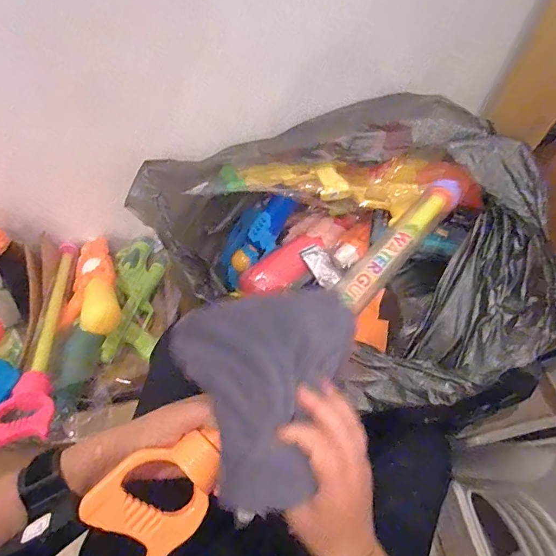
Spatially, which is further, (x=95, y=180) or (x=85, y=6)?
(x=95, y=180)

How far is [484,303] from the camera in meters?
0.634

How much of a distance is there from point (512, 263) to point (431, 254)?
145 mm

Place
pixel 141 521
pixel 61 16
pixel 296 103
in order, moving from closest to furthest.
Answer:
pixel 141 521, pixel 61 16, pixel 296 103

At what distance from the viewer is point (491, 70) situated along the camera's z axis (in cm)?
81.1

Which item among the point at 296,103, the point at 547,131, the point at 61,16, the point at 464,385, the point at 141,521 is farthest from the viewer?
the point at 296,103

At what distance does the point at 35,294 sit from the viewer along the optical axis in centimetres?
80.5

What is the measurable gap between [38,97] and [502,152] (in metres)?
0.818

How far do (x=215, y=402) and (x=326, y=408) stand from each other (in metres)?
0.097

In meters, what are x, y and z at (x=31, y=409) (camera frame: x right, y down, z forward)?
(-0.382, 0.204, 0.601)

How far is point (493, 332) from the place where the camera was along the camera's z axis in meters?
0.627

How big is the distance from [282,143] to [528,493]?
72.6cm

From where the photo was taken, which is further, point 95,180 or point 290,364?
point 95,180

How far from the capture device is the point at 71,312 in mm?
797

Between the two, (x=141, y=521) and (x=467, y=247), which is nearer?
(x=141, y=521)

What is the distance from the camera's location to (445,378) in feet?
1.933

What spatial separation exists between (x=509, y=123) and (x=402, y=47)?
26.7 centimetres

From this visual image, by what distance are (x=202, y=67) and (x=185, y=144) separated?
0.553 ft

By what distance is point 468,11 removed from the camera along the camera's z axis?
2.507ft

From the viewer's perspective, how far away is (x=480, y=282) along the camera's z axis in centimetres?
62.6

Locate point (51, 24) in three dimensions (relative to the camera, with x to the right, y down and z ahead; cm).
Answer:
(-37.1, -41.4, 64.4)

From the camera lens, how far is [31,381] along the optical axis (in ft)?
2.045

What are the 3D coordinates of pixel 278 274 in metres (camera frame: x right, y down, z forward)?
(0.002, -0.007, 0.799)
